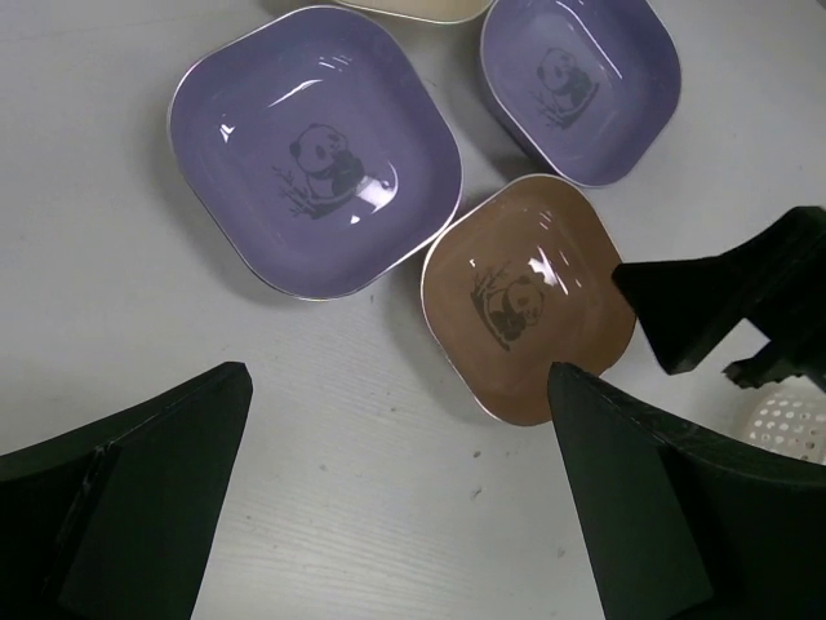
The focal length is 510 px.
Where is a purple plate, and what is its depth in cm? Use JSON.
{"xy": [314, 142], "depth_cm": 30.4}
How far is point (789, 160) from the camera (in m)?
0.45
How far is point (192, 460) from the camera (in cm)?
11.4
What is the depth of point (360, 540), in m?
0.32
